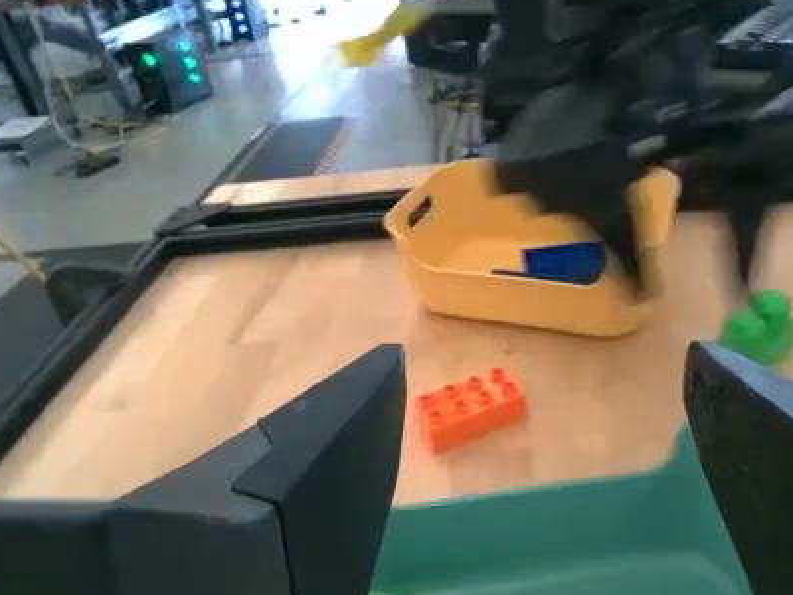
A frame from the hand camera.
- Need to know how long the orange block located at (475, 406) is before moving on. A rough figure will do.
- 6 cm.
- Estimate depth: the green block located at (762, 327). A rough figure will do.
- It's roughly 40 cm from the lens.
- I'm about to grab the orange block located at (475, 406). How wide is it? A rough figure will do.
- Approximately 3 cm.
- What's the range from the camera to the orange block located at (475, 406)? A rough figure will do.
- Estimated at 39 cm.
